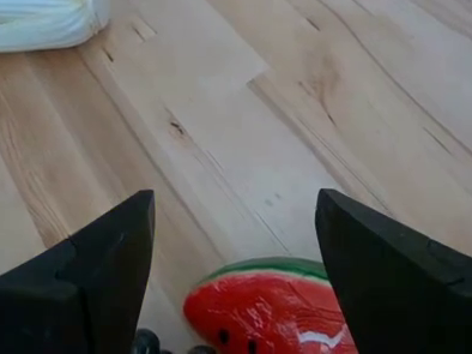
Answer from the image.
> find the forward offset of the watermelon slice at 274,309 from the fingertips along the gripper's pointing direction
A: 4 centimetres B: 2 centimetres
A: 4 centimetres
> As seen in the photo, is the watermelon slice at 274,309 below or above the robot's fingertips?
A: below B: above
A: below
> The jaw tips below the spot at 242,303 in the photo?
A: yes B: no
B: no
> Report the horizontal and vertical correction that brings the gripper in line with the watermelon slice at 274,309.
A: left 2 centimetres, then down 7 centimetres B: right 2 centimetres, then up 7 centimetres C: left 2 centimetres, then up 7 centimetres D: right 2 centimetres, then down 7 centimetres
D: right 2 centimetres, then down 7 centimetres
